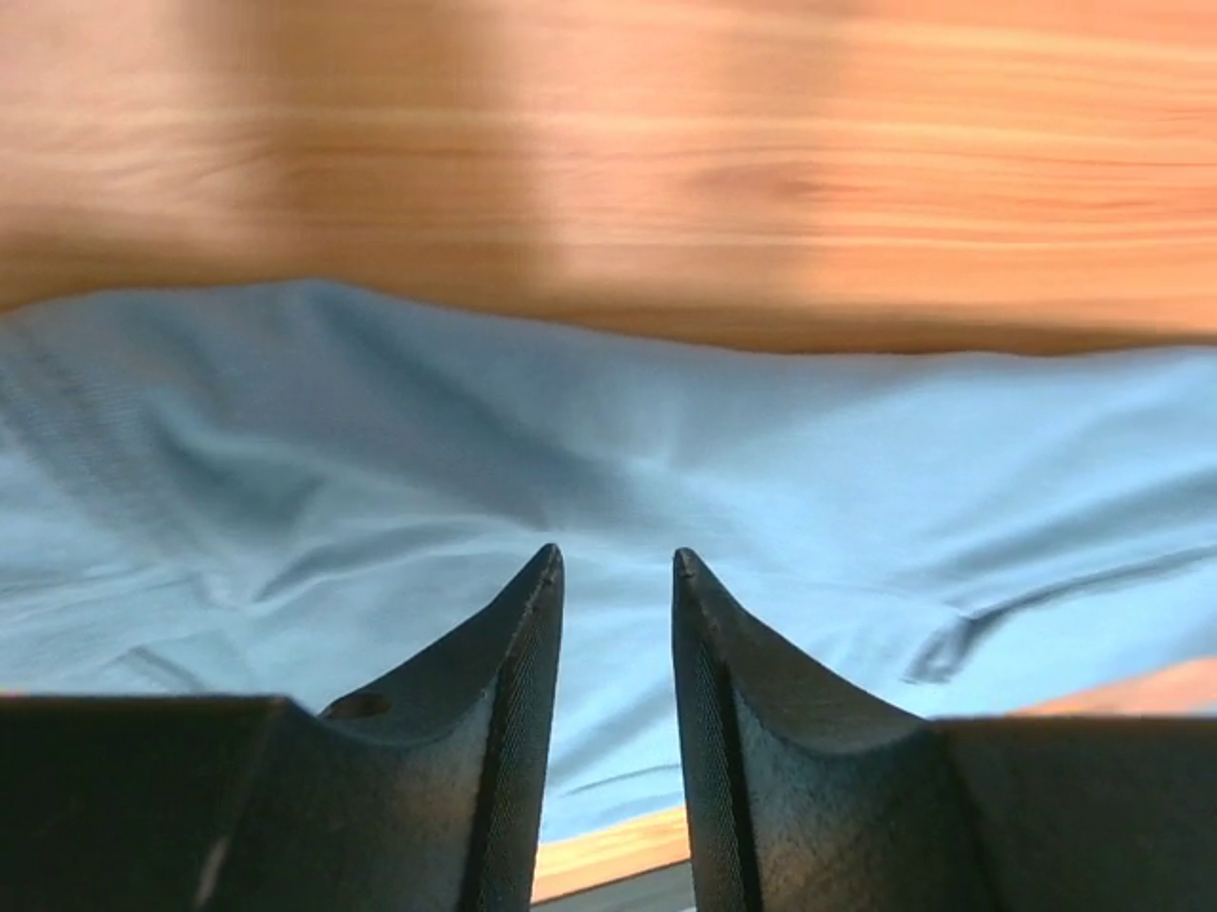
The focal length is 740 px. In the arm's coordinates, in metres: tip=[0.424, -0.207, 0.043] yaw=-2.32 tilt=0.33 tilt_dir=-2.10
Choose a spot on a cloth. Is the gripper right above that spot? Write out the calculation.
Cloth: at (269, 485)
Going straight down, the gripper lands at: (592, 505)
Gap right in the image ≈ -0.058 m
Gap up in the image ≈ 0.026 m
Image right, in the arm's axes = (cos(yaw), sin(yaw)) = (cos(-2.32), sin(-2.32)) = (-0.681, -0.732)
Image up, in the arm's axes = (-sin(yaw), cos(yaw)) = (0.732, -0.681)
Move = gap right × image right + gap up × image up = -0.058 × (-0.681, -0.732) + 0.026 × (0.732, -0.681) = (0.059, 0.025) m
Goal = tip + move = (0.424, -0.207) + (0.059, 0.025) = (0.483, -0.182) m
Length of the move = √(0.059² + 0.025²) = 0.064 m
Lined up (within 0.02 m)? 0.064 ≥ 0.02, so no
